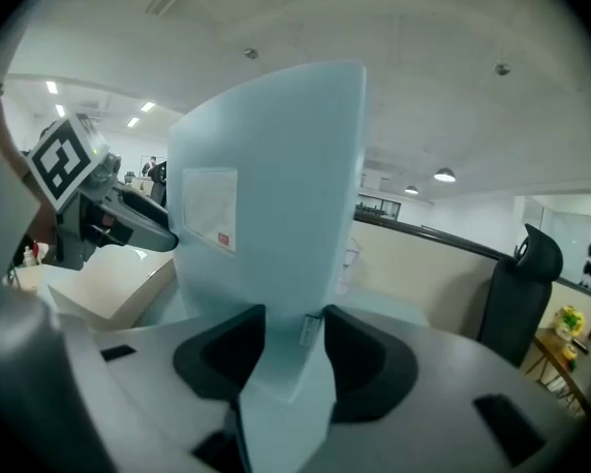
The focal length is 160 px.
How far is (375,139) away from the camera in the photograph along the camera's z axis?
12.631ft

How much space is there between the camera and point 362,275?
0.548 metres

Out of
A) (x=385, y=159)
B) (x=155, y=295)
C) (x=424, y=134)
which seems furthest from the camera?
(x=385, y=159)

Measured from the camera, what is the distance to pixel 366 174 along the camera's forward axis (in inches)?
220.83

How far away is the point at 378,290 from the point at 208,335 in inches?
24.05

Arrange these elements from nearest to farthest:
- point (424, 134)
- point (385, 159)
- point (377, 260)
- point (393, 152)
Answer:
point (377, 260) → point (424, 134) → point (393, 152) → point (385, 159)

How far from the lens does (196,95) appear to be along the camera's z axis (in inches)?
66.72

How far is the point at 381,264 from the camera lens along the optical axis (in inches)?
20.38

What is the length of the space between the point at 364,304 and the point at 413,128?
14.363 feet

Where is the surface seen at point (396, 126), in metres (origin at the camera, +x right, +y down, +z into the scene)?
(2.509, -2.690, 2.925)

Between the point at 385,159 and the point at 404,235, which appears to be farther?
the point at 385,159

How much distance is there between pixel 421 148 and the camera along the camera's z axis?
3160mm

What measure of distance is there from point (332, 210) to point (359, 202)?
7.532 m

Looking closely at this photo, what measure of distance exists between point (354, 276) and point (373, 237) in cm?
16.0

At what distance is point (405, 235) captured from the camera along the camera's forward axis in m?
0.474

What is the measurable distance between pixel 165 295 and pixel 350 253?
0.516m

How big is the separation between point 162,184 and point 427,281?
4.834 feet

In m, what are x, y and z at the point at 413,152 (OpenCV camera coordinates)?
(3.429, -2.386, 3.485)

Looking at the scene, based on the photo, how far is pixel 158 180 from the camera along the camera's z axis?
0.802 meters

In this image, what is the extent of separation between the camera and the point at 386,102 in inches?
92.60

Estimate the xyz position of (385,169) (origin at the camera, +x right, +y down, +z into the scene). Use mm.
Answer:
(3467, -2514, 5154)

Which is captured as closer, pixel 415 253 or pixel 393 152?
pixel 415 253

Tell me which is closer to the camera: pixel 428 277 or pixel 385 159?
pixel 428 277
